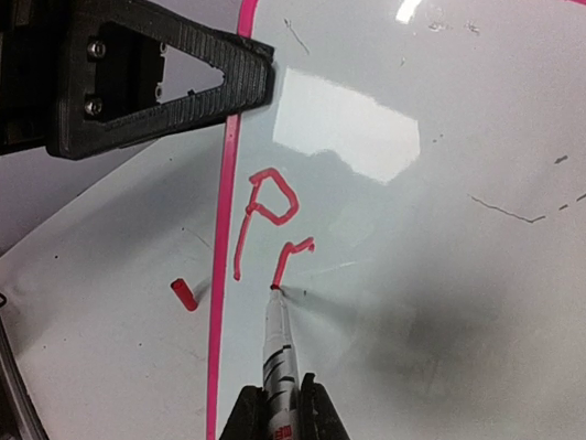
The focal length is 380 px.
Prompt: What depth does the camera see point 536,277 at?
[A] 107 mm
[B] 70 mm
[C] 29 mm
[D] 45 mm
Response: A

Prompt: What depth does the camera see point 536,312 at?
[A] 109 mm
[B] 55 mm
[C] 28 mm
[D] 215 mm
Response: A

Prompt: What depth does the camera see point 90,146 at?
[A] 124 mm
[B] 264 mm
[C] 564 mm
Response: A

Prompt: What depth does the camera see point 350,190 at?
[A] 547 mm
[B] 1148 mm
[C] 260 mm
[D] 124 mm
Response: D

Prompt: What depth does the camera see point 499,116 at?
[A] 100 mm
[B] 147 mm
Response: A

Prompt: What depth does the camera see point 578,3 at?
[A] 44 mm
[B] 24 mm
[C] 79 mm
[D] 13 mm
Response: C

